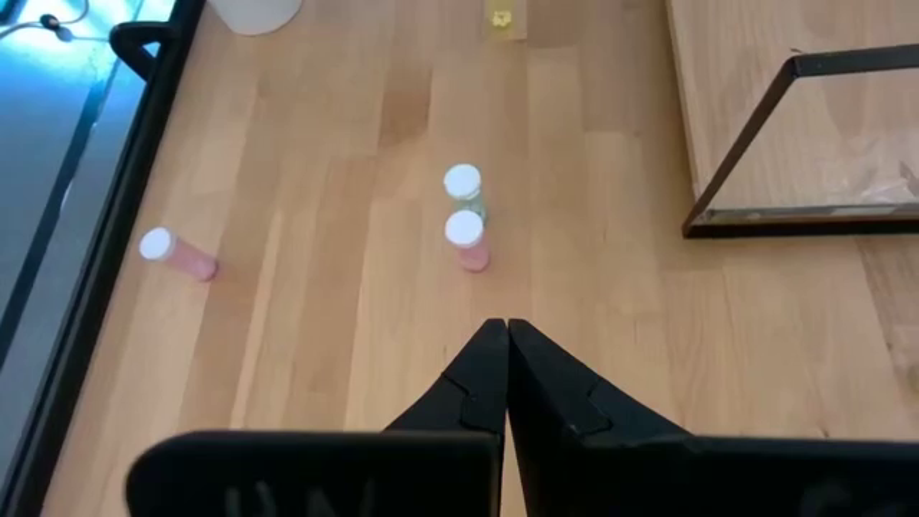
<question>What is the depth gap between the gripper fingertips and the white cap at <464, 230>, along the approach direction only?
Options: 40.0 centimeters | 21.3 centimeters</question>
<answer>21.3 centimeters</answer>
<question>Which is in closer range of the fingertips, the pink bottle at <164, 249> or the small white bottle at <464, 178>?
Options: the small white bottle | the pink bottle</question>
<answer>the small white bottle</answer>
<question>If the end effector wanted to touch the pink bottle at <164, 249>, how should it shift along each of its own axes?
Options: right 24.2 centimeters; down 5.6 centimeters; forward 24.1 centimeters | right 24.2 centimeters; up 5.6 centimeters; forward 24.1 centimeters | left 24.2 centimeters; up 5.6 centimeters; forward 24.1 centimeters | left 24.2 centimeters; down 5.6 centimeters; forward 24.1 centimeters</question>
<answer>left 24.2 centimeters; down 5.6 centimeters; forward 24.1 centimeters</answer>
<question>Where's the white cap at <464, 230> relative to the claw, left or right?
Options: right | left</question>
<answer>left</answer>
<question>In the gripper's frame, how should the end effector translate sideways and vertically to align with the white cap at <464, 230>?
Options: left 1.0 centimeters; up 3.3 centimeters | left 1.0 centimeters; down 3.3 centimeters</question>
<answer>left 1.0 centimeters; down 3.3 centimeters</answer>
